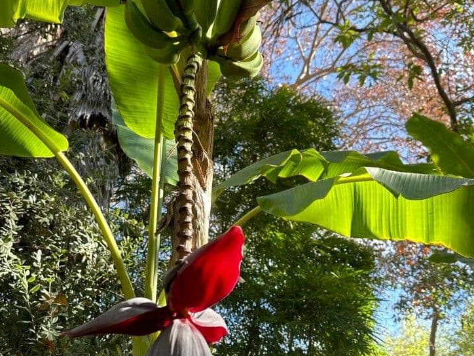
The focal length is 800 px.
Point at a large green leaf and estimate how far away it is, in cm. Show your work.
Pixel: (318, 166)
Endpoints: (215, 187), (431, 164)
Size in pixels = sqrt((431 - 215)^2 + (187 - 164)^2) = 217 px
Actual size ≈ 60.2 cm
Distance from the camera = focal length * actual size / size in pixels = 800 * 60.2 / 217 = 221.9 cm
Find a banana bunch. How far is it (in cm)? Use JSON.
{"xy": [194, 16], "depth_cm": 161.0}
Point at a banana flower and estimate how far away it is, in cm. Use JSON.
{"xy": [180, 337], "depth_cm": 111.5}
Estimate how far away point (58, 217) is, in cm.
348.9
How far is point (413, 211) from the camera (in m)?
2.299
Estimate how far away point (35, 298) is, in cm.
312.3
